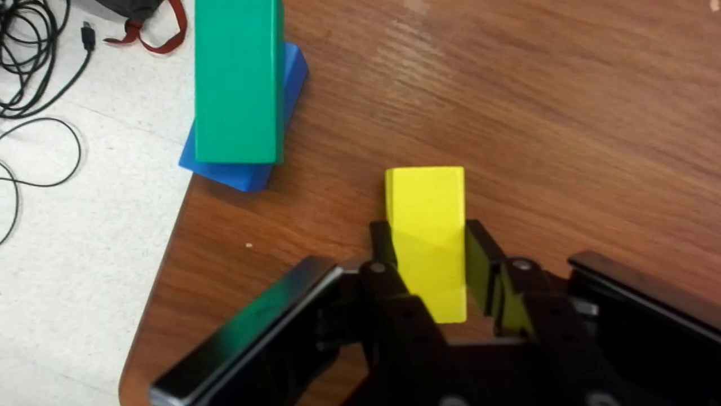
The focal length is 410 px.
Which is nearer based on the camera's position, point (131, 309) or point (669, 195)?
point (669, 195)

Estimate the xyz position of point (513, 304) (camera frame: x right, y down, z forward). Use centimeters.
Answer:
(4.1, 2.7, 11.1)

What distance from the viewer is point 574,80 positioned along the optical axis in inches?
7.34

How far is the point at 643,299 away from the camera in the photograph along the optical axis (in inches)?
4.29

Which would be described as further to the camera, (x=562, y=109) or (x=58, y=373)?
(x=58, y=373)

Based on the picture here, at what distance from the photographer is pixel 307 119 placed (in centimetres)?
19.0

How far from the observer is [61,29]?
94.2cm

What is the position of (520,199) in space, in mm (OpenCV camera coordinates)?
(73, -1, 189)

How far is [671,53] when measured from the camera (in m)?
0.185

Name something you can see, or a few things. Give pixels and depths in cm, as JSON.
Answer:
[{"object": "blue block", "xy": [243, 174], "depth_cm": 16.0}, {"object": "green block", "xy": [239, 85], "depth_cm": 14.4}]

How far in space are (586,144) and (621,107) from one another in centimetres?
2.2

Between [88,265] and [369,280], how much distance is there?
1.070 metres

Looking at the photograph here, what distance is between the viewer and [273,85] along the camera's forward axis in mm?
144

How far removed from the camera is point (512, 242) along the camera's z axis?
19.0 centimetres

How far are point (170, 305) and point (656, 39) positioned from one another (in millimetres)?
253

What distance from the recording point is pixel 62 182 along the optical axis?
0.957 meters
